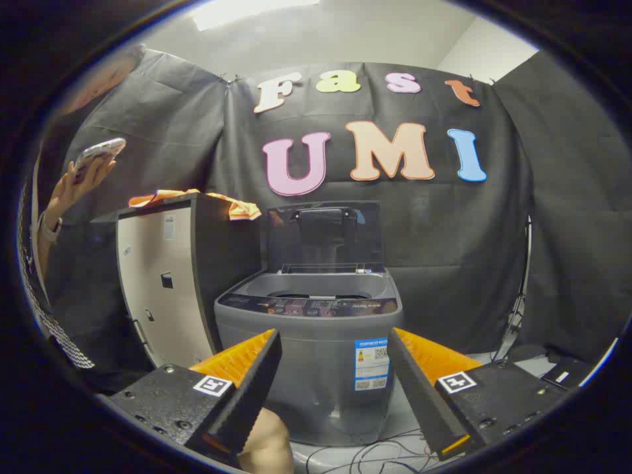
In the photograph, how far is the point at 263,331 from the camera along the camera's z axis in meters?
0.318

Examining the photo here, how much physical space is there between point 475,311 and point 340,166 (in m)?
0.919

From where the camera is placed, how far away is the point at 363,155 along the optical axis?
765 mm

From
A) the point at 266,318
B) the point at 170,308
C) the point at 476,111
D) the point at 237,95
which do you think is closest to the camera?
the point at 266,318

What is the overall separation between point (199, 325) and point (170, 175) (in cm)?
73.1

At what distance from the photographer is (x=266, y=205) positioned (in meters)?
0.895

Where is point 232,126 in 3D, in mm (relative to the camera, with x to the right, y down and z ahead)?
(-443, -647, 915)

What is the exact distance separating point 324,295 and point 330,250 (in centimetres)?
15.7

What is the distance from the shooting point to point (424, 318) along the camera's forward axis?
0.750m

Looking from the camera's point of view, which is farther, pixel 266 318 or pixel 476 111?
pixel 476 111

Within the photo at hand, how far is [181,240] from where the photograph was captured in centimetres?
35.4

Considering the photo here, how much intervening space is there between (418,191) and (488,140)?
510 millimetres

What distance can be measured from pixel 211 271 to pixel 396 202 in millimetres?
670

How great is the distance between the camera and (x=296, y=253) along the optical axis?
0.669m

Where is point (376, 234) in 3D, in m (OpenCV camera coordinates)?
(0.173, -0.011, 0.600)

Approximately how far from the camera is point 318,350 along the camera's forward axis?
29.9cm

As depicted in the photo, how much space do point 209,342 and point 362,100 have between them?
1.122 m

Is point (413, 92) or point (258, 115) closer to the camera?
point (413, 92)

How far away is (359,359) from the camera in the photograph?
292 millimetres

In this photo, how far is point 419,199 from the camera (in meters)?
0.745

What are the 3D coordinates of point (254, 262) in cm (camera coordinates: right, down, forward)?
(-18.4, 8.4, 61.9)

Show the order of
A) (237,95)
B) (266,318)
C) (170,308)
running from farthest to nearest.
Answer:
(237,95) → (170,308) → (266,318)

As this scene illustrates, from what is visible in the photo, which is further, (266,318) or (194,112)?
(194,112)
